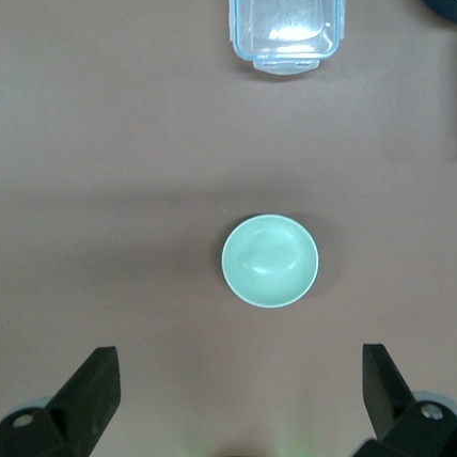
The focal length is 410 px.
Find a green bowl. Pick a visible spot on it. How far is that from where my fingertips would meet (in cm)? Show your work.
Where the fingertips would meet: pixel (241, 352), depth: about 16.4 cm
Green bowl: pixel (269, 259), depth: about 61.9 cm
Ahead = object depth - fingertip depth = 61.9 - 16.4 = 45.5 cm
Right of the fingertips: about 1.2 cm
Down from the fingertips: about 2.6 cm
Straight-line distance = sqrt(ahead^2 + right^2 + down^2) = sqrt(45.5^2 + 1.2^2 + 2.6^2) = 45.6 cm
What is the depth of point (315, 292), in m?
0.63
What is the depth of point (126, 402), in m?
0.66
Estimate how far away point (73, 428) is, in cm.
11.5
